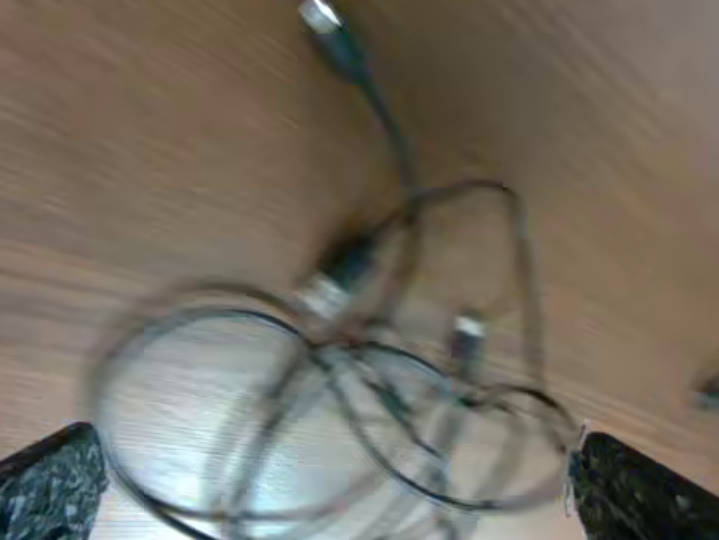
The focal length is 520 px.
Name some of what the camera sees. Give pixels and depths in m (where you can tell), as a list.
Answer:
- silvery plug (321, 16): 0.166 m
- cables (365, 375)

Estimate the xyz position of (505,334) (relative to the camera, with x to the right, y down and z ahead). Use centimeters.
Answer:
(7.5, 3.3, 26.9)

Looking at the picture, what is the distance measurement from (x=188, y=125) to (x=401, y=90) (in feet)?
0.26

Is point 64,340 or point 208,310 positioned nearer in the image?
point 64,340

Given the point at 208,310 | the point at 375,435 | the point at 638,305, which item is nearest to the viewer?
the point at 208,310

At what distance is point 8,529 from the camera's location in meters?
0.07

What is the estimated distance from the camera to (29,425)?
0.16m

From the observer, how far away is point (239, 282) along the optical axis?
183 mm

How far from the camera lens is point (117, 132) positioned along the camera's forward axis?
0.15 metres

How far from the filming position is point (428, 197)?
0.699 feet

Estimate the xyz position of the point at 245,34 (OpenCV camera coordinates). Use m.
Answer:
(-0.034, -0.071, 0.156)

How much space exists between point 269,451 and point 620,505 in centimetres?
16.0

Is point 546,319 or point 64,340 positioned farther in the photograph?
point 546,319

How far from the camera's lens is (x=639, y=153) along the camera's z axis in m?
0.28

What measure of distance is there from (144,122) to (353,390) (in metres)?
0.14

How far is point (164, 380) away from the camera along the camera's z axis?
181 millimetres

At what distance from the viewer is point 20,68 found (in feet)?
0.43

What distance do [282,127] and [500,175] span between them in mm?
104
